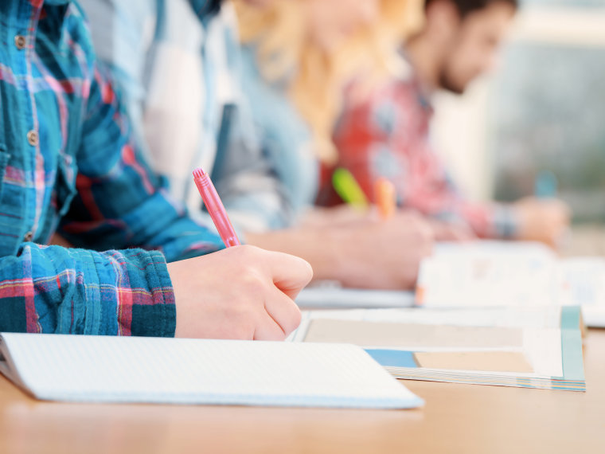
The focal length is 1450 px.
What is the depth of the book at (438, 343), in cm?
108.4
